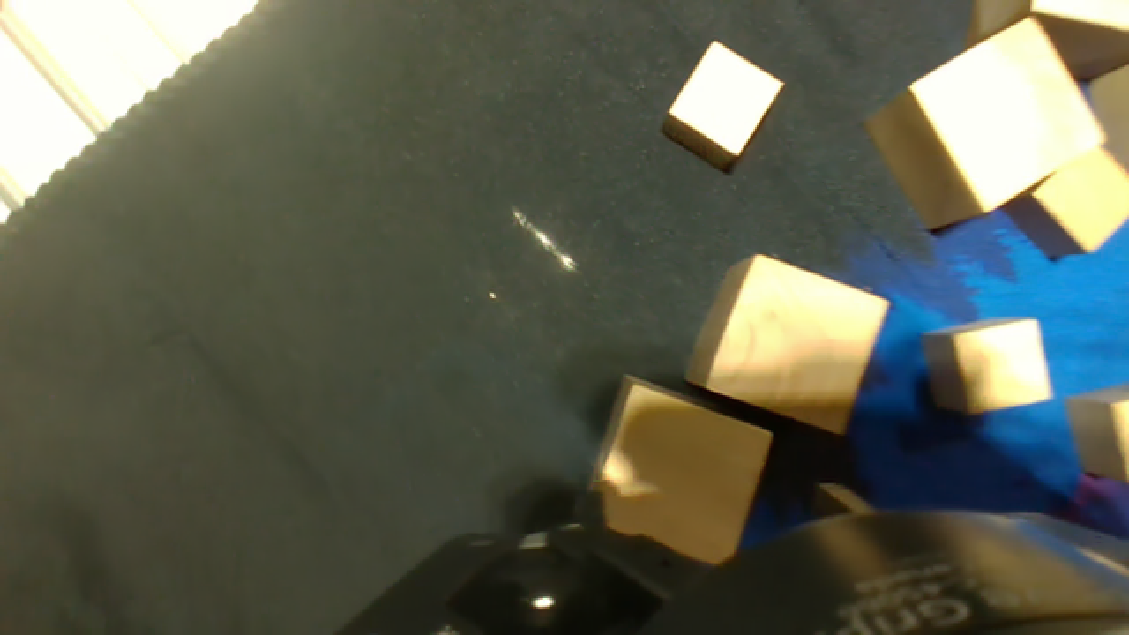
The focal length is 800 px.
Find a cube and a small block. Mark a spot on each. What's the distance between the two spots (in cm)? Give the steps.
Cube: at (731, 90), depth ≈ 28.8 cm
Small block: at (683, 450), depth ≈ 26.7 cm
Difference across the image ≈ 12.8 cm
Depth difference = 28.8 - 26.7 = 2.1 cm
Total distance = √(difference across the image² + depth difference²) = √(12.8² + 2.1²) = 13.0 cm
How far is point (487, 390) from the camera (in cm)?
31.5
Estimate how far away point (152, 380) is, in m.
0.315
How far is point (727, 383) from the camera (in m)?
0.266
